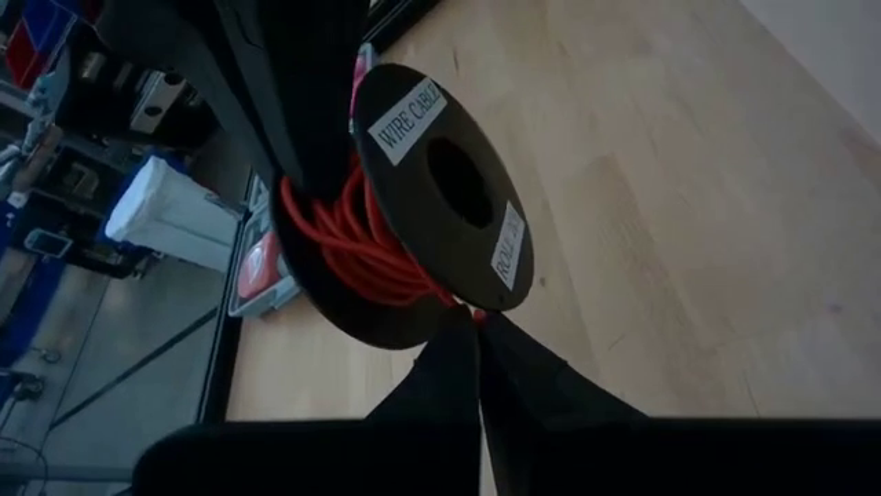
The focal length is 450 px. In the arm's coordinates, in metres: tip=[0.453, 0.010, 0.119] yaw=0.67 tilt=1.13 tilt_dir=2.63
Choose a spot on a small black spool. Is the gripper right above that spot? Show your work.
Small black spool: at (445, 234)
Where the gripper would land: (484, 329)
Error right in the picture: about 0.006 m, after correcting for the viewing angle (in raw pixels, the point is left of the landing spot)
Error up in the picture: about 0.013 m
Picture right, in the arm's axes = (cos(yaw), sin(yaw)) = (cos(0.67), sin(0.67)) = (0.784, 0.621)
Picture up, in the arm's axes = (-sin(yaw), cos(yaw)) = (-0.621, 0.784)
Move = error right * picture right + error up * picture up = 0.006 * (0.784, 0.621) + 0.013 * (-0.621, 0.784) = (-0.003, 0.014) m
Target = tip + move = (0.453, 0.010) + (-0.003, 0.014) = (0.450, 0.024) m
Distance to move = sqrt((-0.003)^2 + 0.014^2) = 0.014 m
Lined up (within 0.02 m)? 0.014 < 0.02, so yes
